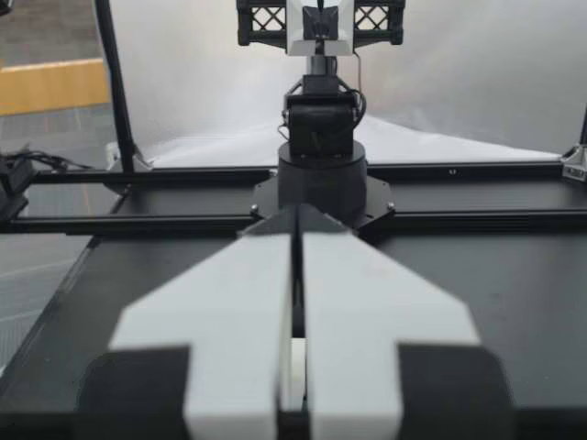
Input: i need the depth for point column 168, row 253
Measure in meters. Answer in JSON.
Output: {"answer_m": 0.771}
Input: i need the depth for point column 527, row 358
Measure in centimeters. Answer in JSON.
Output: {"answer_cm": 56.6}
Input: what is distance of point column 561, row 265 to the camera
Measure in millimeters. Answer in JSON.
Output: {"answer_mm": 720}
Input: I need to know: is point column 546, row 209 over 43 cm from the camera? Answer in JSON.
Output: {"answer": true}
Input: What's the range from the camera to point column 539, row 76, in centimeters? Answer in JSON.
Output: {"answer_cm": 106.3}
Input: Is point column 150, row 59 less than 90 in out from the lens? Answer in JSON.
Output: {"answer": true}
